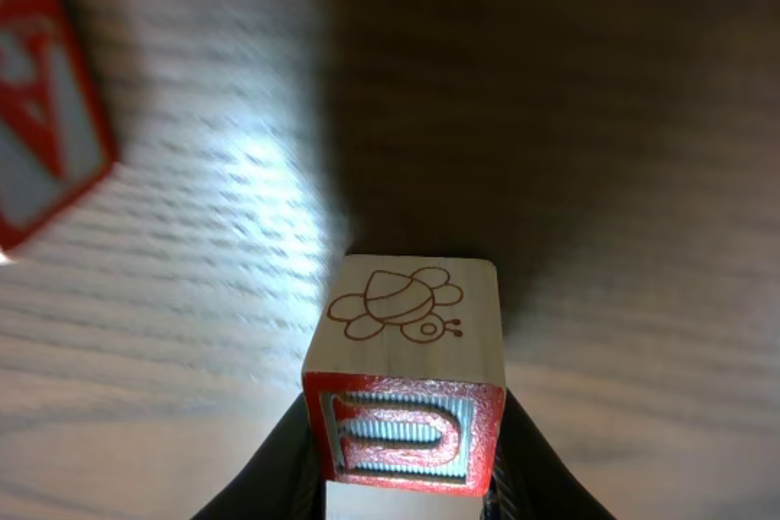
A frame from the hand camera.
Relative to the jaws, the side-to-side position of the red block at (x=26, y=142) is 2.0 inches left.
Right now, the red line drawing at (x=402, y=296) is 1.2 inches from the gripper tips.
